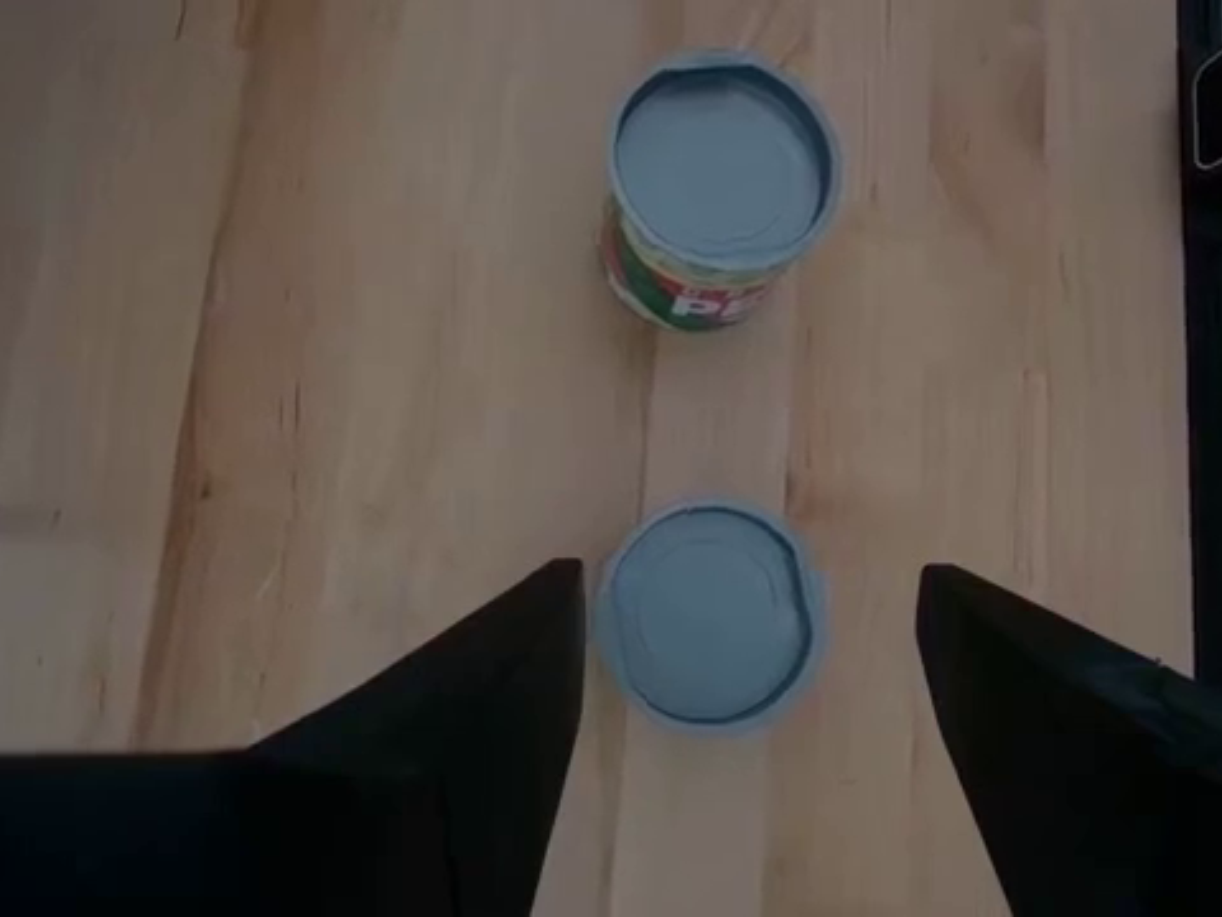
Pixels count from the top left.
Quick one: is the can at [724, 151] under 20 centimetres wide? (yes/no)

Yes

